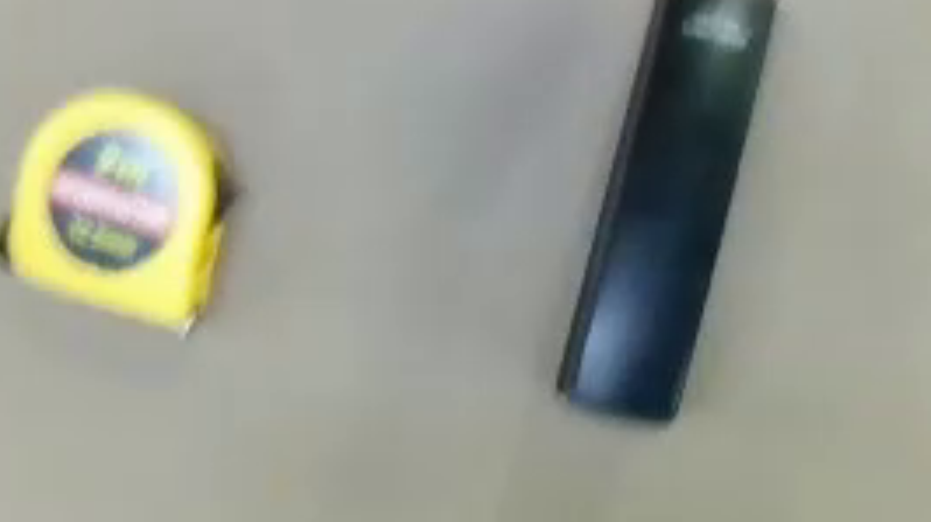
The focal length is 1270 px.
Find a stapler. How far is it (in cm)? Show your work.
Location: (663, 187)
Opposite edges: (608, 184), (727, 215)
Apparent size = √((727 − 608)² + (215 − 184)²) = 123 px
Physical size ≈ 3.0 cm
Depth = focal length × physical size / apparent size = 1270 × 3.0 / 123 = 31.0 cm
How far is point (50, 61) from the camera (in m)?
0.358
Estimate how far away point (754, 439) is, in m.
0.357
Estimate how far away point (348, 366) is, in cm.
36.2
